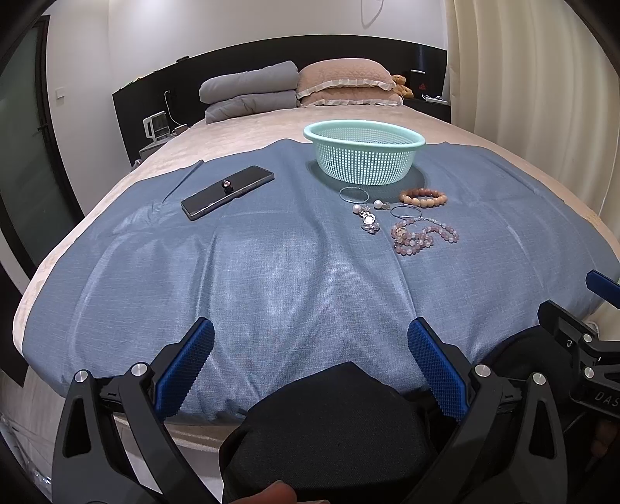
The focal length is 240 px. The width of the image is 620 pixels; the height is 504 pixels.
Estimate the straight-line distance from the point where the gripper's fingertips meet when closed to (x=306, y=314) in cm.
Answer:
7.7

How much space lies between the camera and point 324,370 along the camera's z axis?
0.557 feet

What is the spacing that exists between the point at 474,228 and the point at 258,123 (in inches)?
36.92

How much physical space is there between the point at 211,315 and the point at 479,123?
1822mm

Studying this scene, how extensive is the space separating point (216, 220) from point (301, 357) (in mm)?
235

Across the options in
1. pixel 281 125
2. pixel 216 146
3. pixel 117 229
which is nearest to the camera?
pixel 117 229

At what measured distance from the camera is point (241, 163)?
486mm

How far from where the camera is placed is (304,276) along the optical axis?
0.234 metres

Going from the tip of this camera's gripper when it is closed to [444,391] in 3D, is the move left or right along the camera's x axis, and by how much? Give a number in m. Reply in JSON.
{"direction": "right", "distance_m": 0.049}

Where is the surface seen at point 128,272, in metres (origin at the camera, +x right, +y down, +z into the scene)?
(-0.243, 0.027, 0.253)

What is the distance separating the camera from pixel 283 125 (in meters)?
0.823

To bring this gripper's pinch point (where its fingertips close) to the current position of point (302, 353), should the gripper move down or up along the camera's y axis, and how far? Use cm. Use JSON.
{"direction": "down", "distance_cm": 4.7}

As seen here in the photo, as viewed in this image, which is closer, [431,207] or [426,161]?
[431,207]

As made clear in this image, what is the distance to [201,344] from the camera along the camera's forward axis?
0.301 ft

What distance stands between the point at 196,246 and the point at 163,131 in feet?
5.788

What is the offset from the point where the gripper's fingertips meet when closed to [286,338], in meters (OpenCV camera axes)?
(-0.019, 0.038, 0.060)

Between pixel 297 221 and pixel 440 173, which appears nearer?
pixel 297 221

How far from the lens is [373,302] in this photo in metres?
0.207

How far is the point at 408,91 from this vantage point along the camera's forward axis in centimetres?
145.4

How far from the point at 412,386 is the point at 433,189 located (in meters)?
0.322

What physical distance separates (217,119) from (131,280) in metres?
1.360

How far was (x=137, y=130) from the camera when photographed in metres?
1.535

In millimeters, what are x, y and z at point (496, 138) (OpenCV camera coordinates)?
(1195, -730, 1044)

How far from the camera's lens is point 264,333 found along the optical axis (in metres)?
0.194

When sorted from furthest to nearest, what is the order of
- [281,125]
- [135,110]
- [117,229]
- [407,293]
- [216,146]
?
[135,110], [281,125], [216,146], [117,229], [407,293]

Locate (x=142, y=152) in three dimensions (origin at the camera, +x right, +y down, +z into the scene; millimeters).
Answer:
(-1271, -757, 1369)
